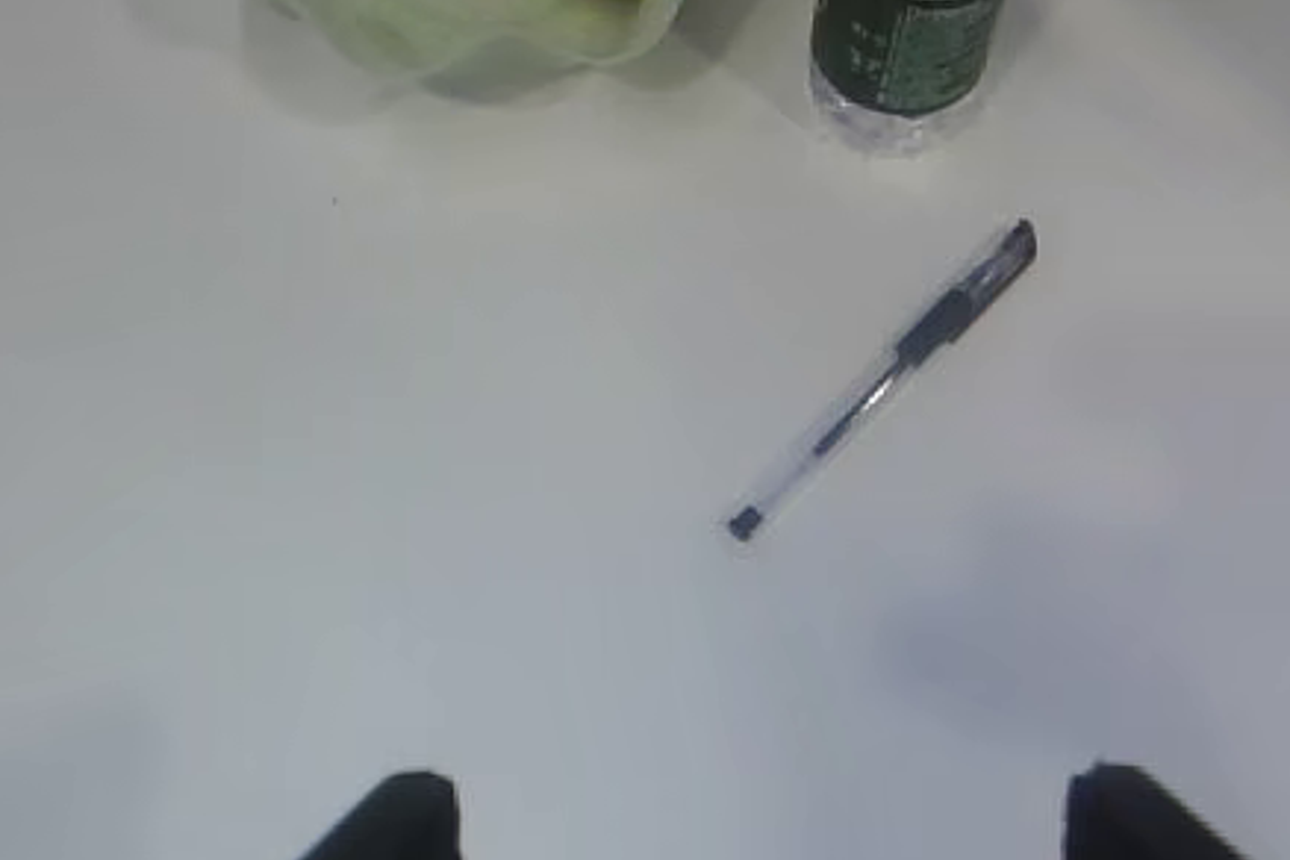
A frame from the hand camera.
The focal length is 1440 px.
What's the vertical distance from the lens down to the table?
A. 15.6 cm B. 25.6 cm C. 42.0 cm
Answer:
C.
